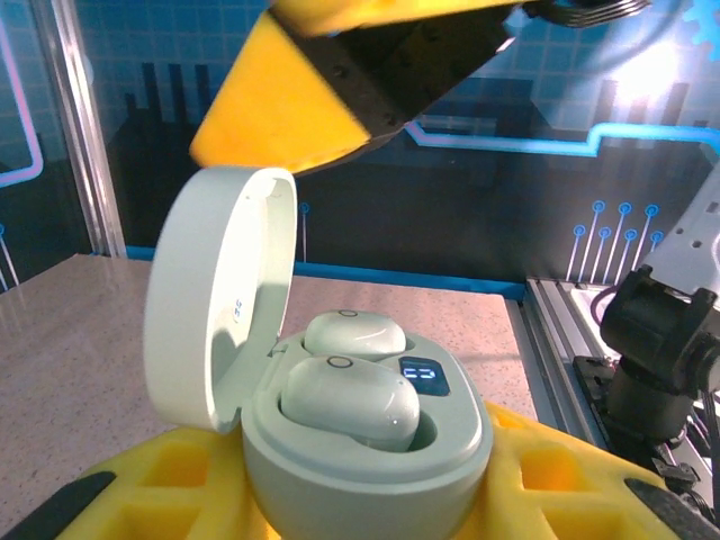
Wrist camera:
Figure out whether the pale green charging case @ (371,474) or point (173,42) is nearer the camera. pale green charging case @ (371,474)
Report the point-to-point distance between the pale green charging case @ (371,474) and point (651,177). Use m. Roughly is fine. 0.71
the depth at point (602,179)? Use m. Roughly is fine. 0.63
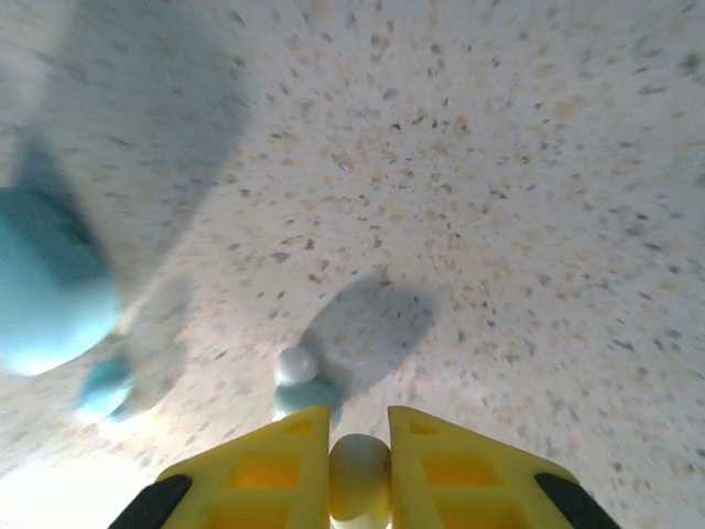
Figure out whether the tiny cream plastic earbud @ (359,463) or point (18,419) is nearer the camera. tiny cream plastic earbud @ (359,463)
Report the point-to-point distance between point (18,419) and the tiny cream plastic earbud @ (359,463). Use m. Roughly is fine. 0.16
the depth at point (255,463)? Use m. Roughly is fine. 0.07
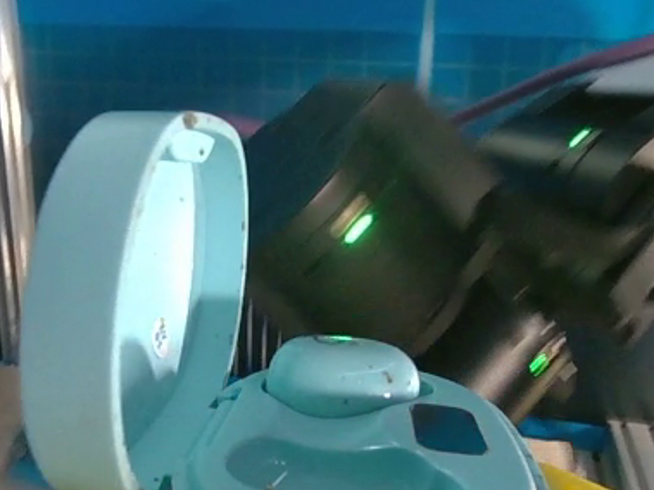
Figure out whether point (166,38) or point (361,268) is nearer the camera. point (361,268)
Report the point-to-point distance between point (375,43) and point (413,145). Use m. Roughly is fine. 0.56
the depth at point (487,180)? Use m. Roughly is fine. 0.19
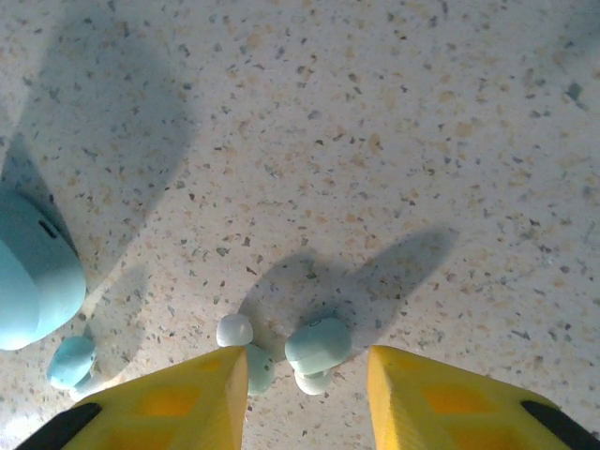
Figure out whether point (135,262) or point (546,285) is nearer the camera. point (546,285)
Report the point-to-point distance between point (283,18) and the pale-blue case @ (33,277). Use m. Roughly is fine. 0.11
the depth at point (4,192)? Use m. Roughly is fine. 0.13
